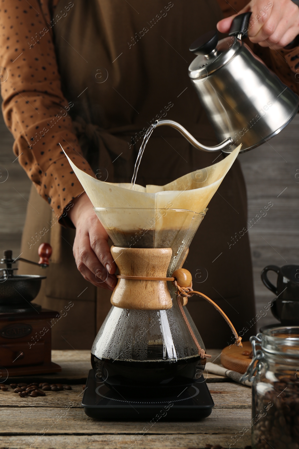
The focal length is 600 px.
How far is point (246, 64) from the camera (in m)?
0.893
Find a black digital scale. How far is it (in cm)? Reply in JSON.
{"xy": [145, 404], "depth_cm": 68.0}
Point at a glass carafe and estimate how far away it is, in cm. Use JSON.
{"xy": [149, 330], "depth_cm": 68.6}
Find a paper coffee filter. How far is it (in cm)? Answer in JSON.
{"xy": [157, 195], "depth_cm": 67.3}
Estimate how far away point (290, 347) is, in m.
0.604
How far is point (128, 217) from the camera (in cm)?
68.3
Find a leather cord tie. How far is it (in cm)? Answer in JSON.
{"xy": [180, 304], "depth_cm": 72.2}
